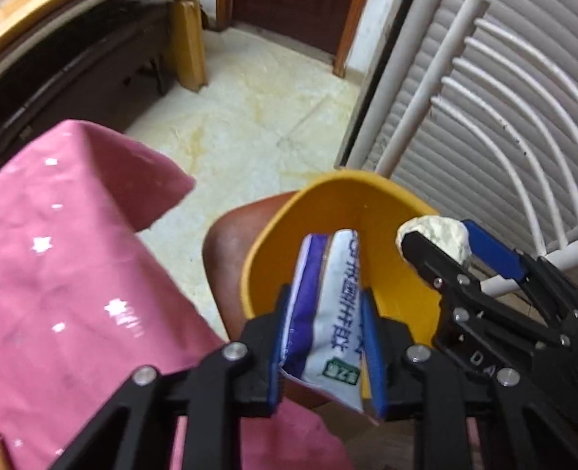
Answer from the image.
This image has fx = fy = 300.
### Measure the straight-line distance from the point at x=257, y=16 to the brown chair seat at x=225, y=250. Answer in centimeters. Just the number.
156.7

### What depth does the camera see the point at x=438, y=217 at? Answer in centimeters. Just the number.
17.0

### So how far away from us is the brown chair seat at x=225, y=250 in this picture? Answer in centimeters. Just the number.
52.3

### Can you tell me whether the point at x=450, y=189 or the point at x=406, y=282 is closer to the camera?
point at x=406, y=282

